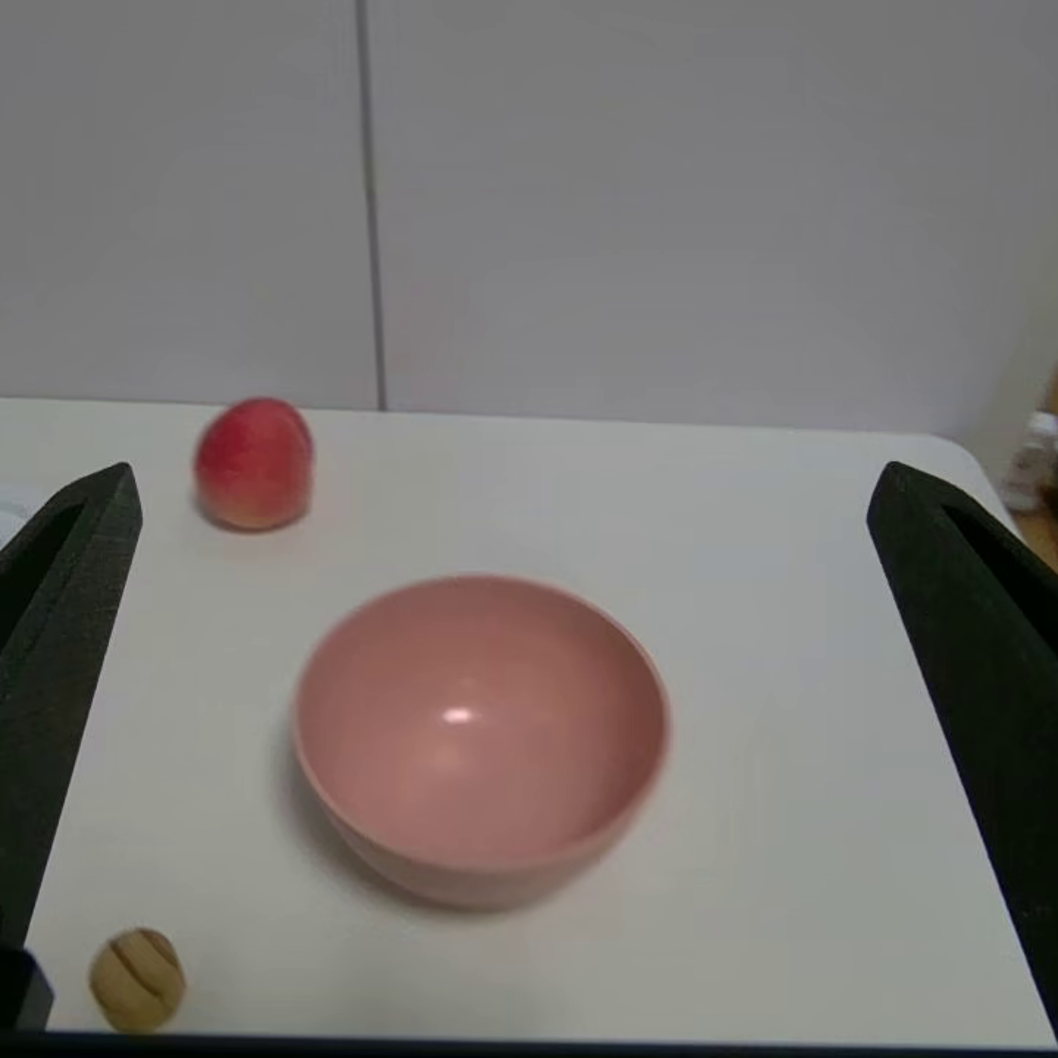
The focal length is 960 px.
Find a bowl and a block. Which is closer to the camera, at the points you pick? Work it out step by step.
Bowl: at (484, 733), depth: about 44.1 cm
Block: at (137, 979), depth: about 34.9 cm
Depths: 34.9 < 44.1
Closer: block
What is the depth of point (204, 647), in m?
0.51
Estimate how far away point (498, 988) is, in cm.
36.6
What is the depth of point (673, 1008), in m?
0.36
